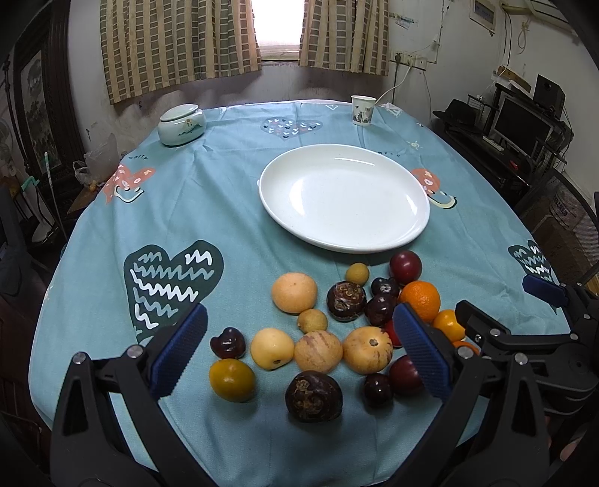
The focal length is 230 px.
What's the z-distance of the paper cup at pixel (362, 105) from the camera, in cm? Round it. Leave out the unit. 54
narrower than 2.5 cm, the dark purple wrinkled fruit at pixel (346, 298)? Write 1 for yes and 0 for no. 0
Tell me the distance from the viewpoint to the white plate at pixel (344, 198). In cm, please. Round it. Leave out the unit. 34
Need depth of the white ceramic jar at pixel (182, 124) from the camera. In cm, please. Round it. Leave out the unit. 46
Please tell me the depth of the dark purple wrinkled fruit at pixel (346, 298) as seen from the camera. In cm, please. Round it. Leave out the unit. 22
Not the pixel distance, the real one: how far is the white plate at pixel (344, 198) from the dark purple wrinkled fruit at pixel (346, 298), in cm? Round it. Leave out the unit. 18
